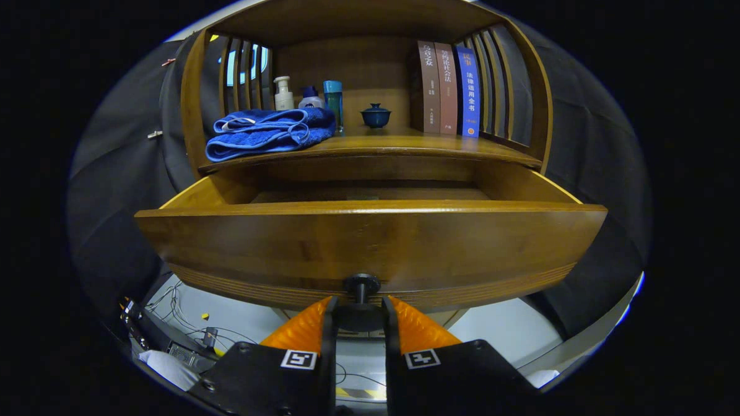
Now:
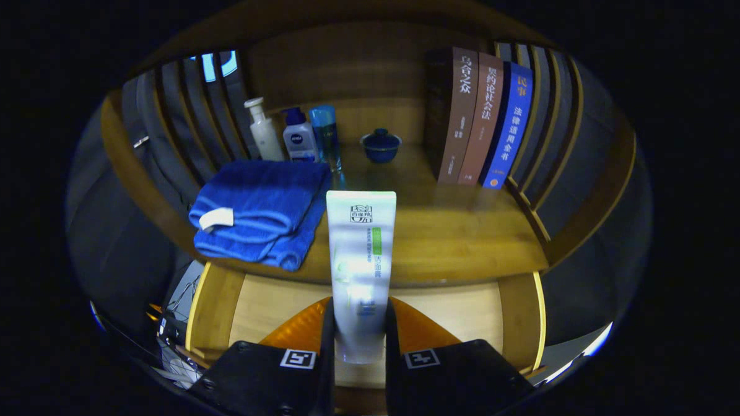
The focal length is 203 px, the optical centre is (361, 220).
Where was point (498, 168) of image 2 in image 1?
[469, 117]
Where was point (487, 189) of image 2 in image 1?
[467, 137]
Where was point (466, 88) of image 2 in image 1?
[429, 63]
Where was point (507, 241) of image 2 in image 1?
[492, 149]
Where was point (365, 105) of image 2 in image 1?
[363, 95]
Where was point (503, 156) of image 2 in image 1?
[471, 108]
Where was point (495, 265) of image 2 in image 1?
[487, 153]
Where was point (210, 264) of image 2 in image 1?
[206, 177]
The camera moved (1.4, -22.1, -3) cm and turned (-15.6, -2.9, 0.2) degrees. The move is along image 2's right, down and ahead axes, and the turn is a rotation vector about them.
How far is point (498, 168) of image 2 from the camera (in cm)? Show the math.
Match in image 1: (469, 117)
Lens distortion: too large to triangulate
Depth ≈ 26.2 cm
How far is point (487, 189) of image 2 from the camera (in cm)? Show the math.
Match in image 1: (467, 137)
Lens distortion: too large to triangulate
Depth ≈ 29.8 cm
